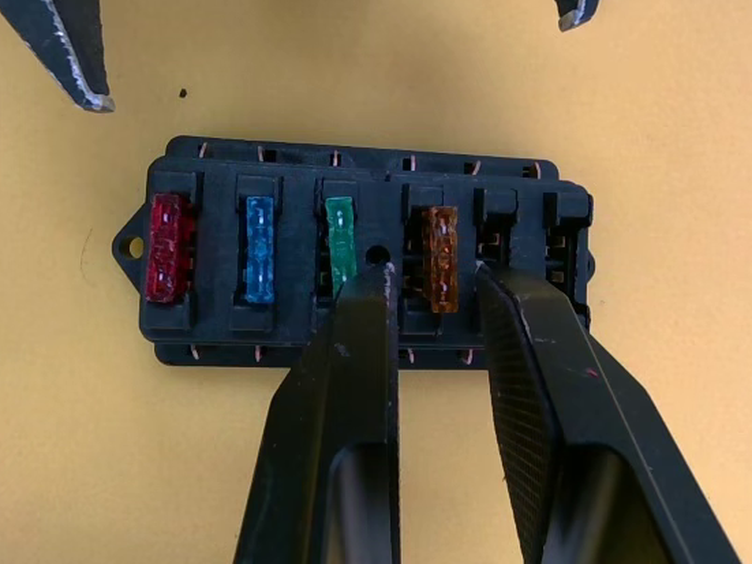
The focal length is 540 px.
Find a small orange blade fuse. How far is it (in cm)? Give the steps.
Pixel: (438, 219)
Endpoints: (439, 206), (441, 311)
Span in pixels = sqrt((441 - 439)^2 + (311 - 206)^2) = 105 px
Actual span ≈ 2.1 cm
Distance from the camera = focal length * actual span / span in pixels = 540 * 2.1 / 105 = 10.8 cm
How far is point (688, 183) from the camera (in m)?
0.146
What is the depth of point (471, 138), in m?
0.137
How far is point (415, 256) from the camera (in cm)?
11.3
